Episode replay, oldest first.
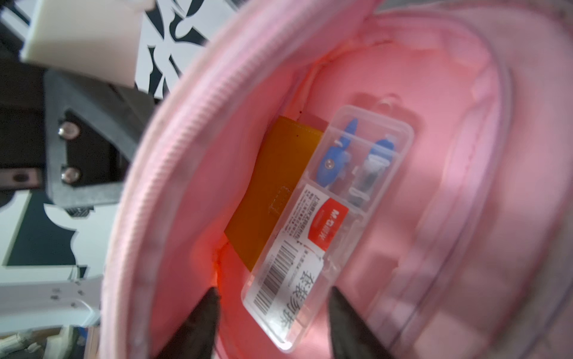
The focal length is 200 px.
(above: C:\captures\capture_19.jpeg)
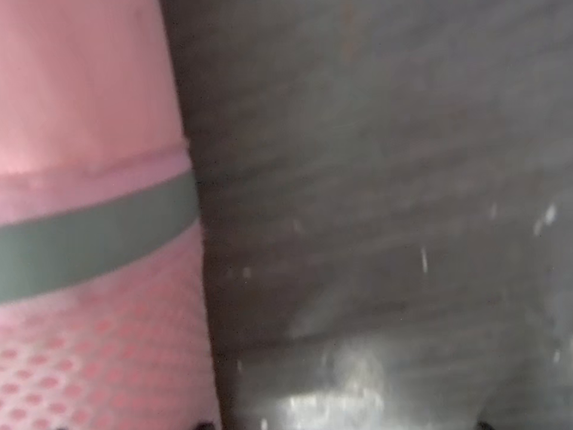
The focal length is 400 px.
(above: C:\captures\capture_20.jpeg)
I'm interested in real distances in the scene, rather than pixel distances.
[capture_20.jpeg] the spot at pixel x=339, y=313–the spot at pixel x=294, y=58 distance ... 0.06 m
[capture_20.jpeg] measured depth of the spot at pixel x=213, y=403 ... 0.10 m
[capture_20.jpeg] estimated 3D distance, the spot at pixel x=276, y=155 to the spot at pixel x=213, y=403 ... 0.06 m
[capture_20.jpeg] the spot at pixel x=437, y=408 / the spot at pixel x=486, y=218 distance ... 0.04 m
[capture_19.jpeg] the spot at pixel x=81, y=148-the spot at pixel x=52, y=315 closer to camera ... the spot at pixel x=81, y=148
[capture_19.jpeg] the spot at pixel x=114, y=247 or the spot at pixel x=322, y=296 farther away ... the spot at pixel x=322, y=296
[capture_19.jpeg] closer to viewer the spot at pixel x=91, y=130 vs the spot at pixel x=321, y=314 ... the spot at pixel x=91, y=130
